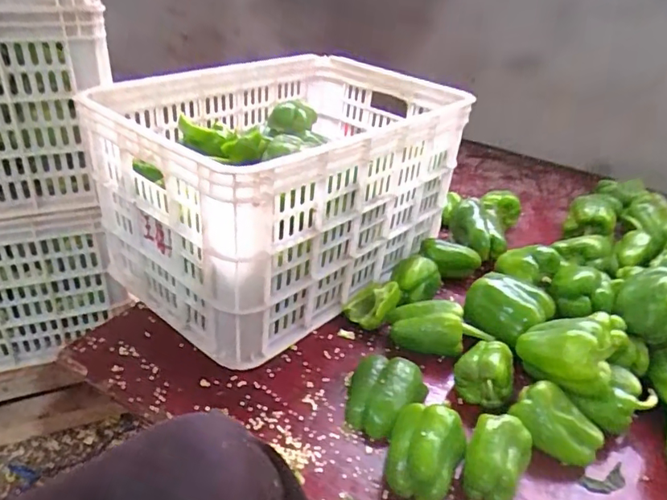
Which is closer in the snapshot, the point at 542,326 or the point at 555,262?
the point at 542,326

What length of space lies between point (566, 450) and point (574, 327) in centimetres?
14.3

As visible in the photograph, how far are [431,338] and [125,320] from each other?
432mm

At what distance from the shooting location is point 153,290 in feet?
2.531

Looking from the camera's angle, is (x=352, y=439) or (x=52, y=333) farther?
(x=52, y=333)

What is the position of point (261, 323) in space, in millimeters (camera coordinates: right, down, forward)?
(-92, 93, 668)

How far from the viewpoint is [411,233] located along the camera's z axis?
2.912 feet

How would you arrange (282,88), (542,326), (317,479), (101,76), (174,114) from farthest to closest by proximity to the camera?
1. (282,88)
2. (174,114)
3. (101,76)
4. (542,326)
5. (317,479)

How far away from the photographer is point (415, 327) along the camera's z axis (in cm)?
72.9

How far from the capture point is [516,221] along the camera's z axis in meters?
1.014

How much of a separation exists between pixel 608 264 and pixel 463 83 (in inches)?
15.74

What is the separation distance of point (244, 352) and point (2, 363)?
50.1 cm

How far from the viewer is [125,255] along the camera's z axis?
78.4 cm

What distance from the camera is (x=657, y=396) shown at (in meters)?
0.657

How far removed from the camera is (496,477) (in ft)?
1.759

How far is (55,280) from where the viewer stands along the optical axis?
2.814 ft

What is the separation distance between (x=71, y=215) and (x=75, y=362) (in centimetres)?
24.4

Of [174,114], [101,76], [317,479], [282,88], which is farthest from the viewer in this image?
[282,88]

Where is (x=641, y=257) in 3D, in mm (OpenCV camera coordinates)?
(518, 13, 885)

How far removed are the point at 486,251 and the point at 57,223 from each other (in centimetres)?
68.4

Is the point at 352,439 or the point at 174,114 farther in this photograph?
the point at 174,114

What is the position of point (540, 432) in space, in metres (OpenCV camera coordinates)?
(0.236, 0.208, 0.601)

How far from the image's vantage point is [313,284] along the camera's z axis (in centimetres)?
72.0
